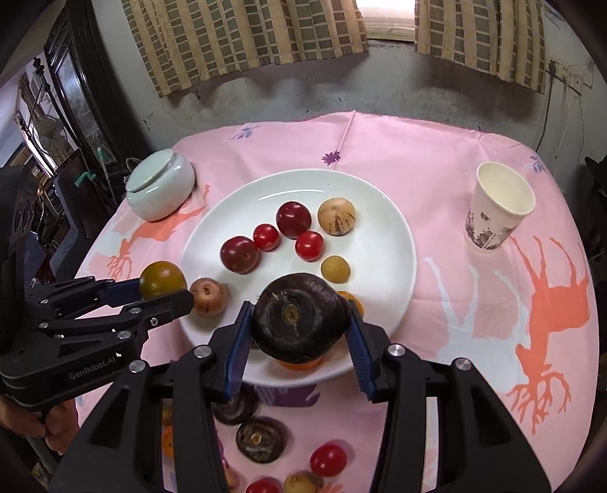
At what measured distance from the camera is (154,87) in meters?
0.82

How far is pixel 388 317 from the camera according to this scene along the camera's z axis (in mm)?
178

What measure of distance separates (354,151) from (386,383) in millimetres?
332

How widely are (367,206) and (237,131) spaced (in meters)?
0.37

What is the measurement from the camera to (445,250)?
220mm

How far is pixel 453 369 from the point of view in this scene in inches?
2.37

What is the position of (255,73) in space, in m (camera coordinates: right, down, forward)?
(-0.179, -0.691, 0.723)

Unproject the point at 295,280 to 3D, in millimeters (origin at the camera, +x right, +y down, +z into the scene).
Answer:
(-2, 16, 112)

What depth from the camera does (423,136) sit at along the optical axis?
0.33 meters

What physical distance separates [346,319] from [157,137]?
59.42 inches

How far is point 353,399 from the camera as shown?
0.17 m

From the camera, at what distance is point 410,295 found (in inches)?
6.89

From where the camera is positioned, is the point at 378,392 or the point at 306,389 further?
the point at 306,389

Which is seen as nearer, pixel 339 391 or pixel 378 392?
pixel 378 392

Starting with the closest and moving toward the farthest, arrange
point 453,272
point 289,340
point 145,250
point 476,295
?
point 289,340
point 476,295
point 453,272
point 145,250

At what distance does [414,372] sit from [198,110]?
1.23 m

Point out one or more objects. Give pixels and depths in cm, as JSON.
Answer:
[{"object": "dark chestnut", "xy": [300, 317], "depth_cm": 10.3}]

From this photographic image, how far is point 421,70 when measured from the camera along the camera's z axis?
0.54 m
